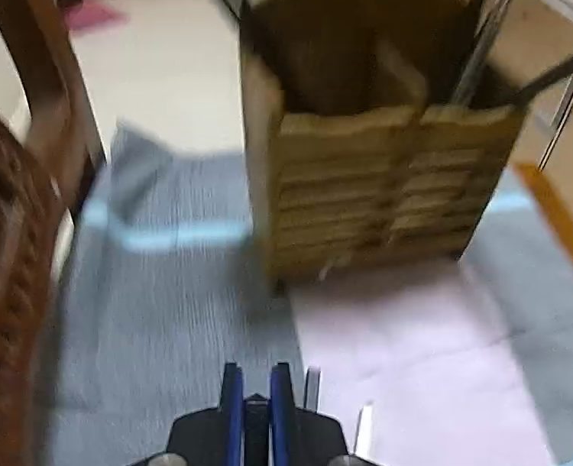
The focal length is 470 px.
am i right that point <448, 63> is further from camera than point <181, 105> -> no
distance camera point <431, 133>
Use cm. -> 22.7
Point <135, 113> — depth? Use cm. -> 116.3
